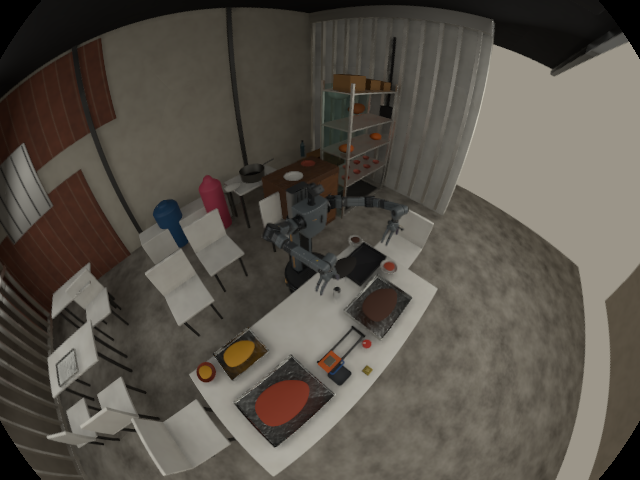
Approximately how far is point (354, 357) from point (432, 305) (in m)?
1.585

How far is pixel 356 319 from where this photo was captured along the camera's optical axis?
1622 millimetres

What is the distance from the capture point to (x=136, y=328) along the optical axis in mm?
2071

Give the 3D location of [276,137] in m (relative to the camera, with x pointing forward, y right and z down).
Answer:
(4.273, -0.918, -2.162)

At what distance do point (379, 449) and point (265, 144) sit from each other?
16.761ft

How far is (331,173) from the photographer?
2876mm

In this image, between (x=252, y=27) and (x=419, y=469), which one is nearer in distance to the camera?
(x=419, y=469)

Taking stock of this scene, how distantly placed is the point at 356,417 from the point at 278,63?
17.767ft

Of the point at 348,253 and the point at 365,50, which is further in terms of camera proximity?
the point at 365,50

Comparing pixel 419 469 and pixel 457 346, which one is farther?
pixel 457 346

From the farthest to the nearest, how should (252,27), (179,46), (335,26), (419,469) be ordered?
1. (335,26)
2. (252,27)
3. (179,46)
4. (419,469)

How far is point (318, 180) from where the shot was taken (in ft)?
9.028

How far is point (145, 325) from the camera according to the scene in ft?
6.979

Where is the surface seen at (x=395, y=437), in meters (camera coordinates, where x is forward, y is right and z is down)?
(1.427, 0.719, 1.882)

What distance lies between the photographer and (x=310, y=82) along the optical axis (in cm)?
400.8

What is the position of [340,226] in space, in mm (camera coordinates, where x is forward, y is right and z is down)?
(3479, 323, -213)

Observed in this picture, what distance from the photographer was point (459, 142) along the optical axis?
2717 mm

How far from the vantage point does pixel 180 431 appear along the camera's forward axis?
1061 mm

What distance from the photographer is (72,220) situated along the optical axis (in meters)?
1.824

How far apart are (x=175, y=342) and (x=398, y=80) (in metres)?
4.907

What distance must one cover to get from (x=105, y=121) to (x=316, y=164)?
3223mm

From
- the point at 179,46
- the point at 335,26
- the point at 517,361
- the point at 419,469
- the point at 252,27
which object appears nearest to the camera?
the point at 419,469

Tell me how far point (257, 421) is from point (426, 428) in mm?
1661
